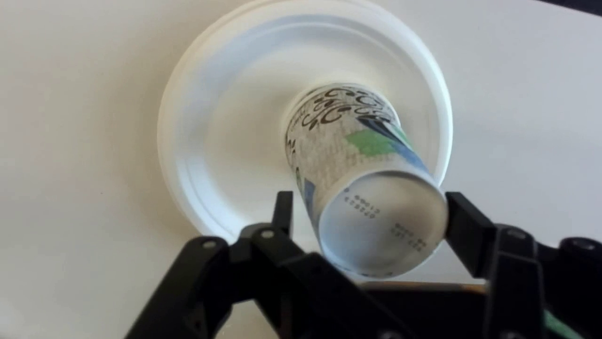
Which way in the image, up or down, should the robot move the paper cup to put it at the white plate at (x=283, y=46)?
up
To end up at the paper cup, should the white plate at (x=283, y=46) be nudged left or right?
right
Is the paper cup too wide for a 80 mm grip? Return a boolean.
false
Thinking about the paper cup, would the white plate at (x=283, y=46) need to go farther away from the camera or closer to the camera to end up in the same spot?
closer
